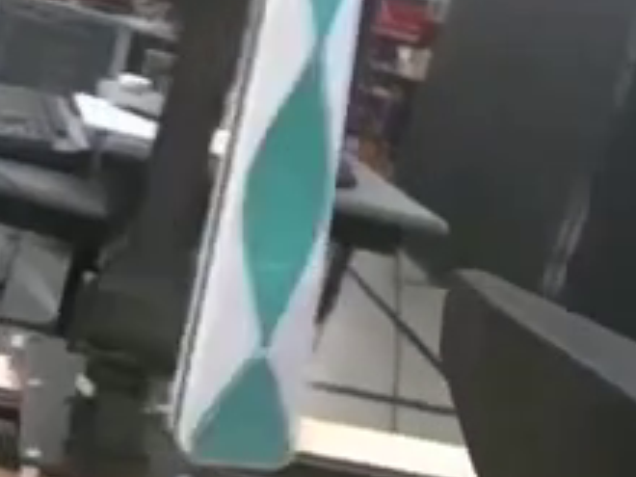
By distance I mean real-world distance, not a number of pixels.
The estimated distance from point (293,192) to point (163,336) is 557 mm.
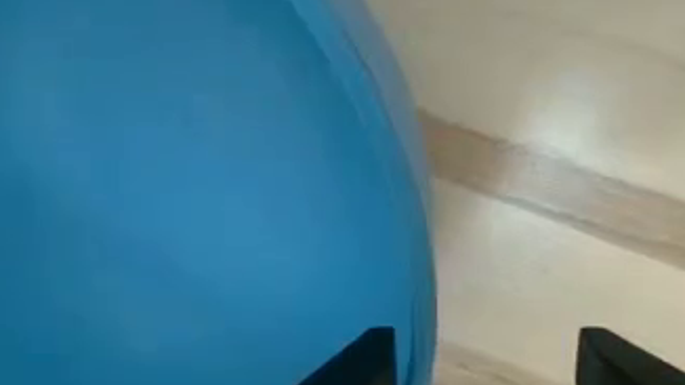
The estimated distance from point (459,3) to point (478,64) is 14 mm.
